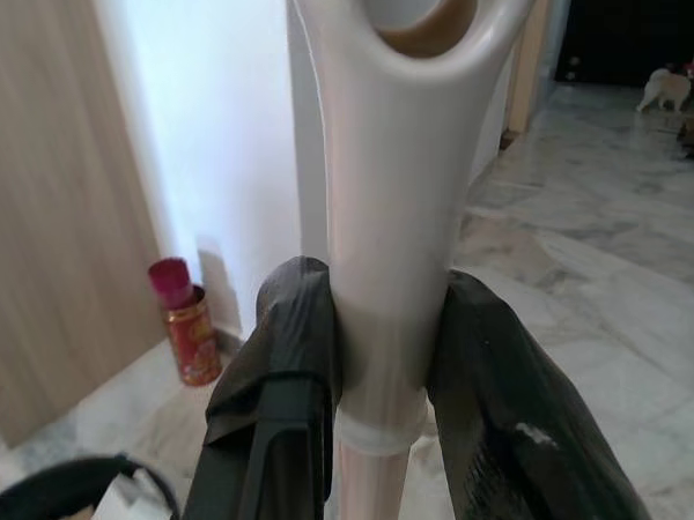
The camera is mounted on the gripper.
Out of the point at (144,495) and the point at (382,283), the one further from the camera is the point at (144,495).
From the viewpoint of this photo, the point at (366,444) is 106 millimeters away.
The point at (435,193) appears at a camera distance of 67 millimeters.
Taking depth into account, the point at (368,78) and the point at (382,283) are 31 millimeters apart.
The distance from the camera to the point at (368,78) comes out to 60 millimeters.
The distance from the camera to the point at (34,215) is 871 millimeters.
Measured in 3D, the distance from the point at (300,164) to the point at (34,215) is 509 millimeters.
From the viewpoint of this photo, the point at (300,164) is 823 millimeters away.
